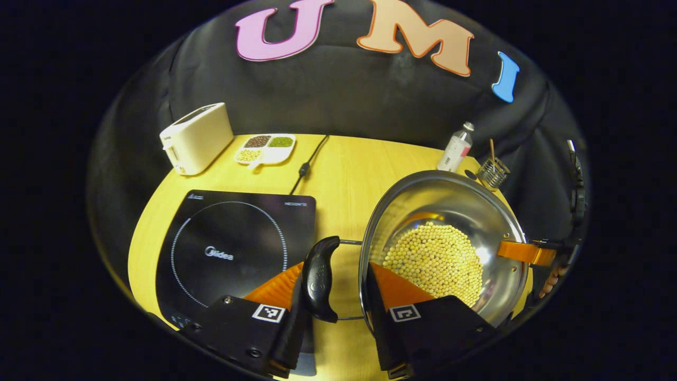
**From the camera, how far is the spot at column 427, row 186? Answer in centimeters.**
about 18.4 cm

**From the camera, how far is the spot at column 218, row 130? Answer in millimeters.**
about 364 mm

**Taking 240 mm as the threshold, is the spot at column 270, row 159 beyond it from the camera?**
yes

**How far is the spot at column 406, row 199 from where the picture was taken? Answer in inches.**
about 7.2 in

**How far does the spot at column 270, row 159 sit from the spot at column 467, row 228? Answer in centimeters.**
about 44.2 cm

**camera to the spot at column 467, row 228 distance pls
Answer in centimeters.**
about 20.4 cm

